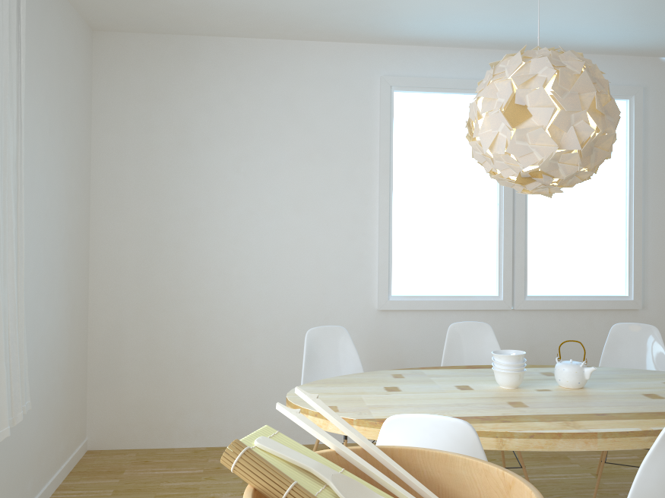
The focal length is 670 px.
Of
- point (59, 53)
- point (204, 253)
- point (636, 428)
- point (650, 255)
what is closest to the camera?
point (636, 428)

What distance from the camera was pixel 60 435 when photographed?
3.83 metres

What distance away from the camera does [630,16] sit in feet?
12.6

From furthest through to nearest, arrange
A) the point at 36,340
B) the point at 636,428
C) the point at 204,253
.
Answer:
the point at 204,253
the point at 36,340
the point at 636,428

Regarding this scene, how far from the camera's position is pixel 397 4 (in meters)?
3.73

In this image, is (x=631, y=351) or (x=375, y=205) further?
(x=375, y=205)

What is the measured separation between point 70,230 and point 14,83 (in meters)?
1.25

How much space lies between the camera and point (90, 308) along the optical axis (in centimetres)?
437

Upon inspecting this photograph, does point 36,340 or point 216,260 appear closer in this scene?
point 36,340

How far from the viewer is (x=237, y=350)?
4.48 metres

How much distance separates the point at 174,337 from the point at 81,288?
66cm

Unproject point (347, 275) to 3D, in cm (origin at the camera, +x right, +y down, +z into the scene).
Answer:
(10, 18, 454)

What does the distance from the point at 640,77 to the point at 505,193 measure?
133 cm

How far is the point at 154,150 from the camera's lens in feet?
14.4

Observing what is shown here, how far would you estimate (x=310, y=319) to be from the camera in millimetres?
4520

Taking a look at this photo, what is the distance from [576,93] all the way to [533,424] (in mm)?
1271

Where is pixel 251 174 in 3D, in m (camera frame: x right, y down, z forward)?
(-0.53, -0.49, 4.46)

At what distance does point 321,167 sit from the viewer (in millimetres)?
4501

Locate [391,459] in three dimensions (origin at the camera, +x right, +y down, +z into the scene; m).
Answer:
(0.09, 0.31, 1.00)

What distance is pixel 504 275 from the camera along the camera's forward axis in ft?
15.1

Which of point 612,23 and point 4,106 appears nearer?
point 4,106

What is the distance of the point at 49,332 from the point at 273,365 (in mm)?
1467

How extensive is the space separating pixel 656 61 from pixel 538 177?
2.70 metres
